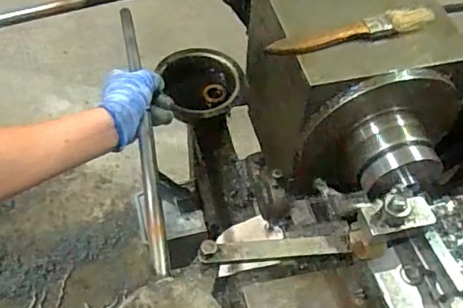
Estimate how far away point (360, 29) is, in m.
0.442
